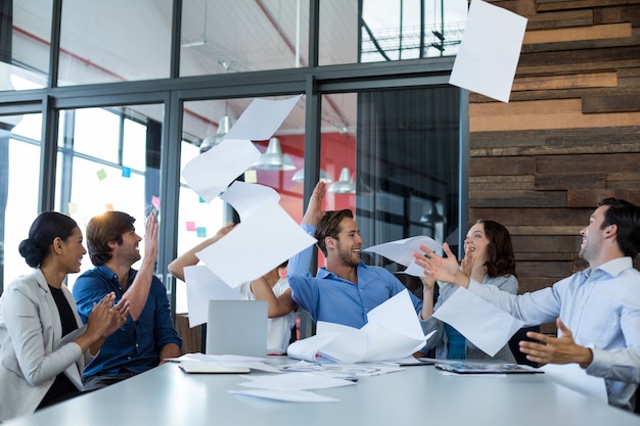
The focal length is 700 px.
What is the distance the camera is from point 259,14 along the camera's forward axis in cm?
438

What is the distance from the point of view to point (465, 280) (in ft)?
8.10

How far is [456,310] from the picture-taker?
2094 millimetres

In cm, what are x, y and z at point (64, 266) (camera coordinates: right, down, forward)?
(-96, 20, 265)

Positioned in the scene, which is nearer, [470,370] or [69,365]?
[470,370]

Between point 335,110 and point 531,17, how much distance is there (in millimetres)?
1201

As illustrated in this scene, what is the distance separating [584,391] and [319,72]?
2.70m

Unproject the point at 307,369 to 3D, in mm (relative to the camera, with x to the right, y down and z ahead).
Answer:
(-35, 430, 1931)

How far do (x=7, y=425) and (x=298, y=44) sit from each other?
3.46m

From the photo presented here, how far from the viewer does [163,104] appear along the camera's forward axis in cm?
452

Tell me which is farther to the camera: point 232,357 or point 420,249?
point 420,249

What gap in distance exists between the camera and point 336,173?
4.18 meters

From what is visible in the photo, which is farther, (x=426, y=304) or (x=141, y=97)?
(x=141, y=97)

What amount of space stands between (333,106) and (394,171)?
1.80 ft

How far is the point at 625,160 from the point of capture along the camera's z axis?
3520 millimetres

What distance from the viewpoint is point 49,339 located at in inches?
95.0

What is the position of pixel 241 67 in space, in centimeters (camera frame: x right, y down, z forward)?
(-48, -90, 435)

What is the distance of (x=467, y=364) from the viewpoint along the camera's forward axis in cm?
217

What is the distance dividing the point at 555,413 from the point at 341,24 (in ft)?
10.6

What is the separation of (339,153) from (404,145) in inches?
15.6

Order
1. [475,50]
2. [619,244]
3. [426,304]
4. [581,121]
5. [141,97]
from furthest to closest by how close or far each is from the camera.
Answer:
1. [141,97]
2. [581,121]
3. [426,304]
4. [619,244]
5. [475,50]

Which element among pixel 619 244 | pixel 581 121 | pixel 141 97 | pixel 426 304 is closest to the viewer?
pixel 619 244

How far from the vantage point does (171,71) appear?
14.6 ft
